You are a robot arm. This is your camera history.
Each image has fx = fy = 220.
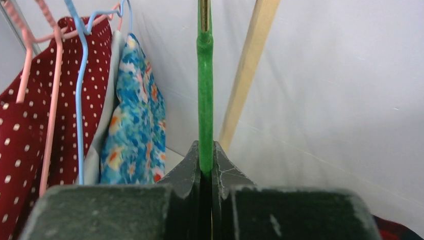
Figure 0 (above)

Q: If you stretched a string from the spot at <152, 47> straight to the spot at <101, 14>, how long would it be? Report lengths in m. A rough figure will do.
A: 0.14 m
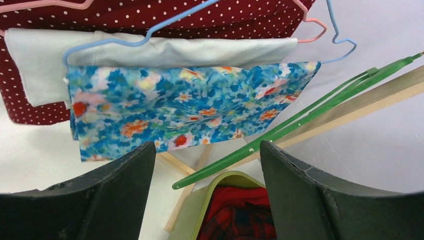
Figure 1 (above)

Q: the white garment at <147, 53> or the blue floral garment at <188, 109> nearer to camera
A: The white garment
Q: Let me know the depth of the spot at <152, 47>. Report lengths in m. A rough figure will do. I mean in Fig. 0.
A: 0.46 m
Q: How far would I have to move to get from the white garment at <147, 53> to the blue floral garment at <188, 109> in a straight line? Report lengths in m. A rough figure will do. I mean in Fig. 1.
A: 0.09 m
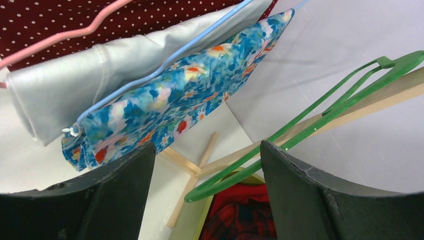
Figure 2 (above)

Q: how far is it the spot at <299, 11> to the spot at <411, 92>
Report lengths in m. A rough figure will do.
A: 0.33 m
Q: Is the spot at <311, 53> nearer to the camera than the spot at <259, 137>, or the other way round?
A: The spot at <311, 53>
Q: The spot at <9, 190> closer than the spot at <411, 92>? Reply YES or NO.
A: NO
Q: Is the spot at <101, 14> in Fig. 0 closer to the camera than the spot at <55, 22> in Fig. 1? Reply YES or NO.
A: NO
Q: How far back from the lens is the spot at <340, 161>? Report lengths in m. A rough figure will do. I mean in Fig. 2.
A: 0.55 m
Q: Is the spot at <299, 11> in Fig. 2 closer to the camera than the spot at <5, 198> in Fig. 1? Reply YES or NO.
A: NO
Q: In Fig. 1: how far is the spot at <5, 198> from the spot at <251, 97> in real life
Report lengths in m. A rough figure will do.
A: 0.31 m
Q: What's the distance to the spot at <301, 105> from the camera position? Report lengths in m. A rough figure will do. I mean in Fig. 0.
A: 0.38 m
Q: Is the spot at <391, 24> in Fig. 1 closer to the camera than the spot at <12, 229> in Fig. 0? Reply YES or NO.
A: NO
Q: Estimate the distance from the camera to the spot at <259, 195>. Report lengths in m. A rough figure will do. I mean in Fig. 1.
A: 0.46 m
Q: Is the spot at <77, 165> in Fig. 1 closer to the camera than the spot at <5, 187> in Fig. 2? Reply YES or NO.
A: NO
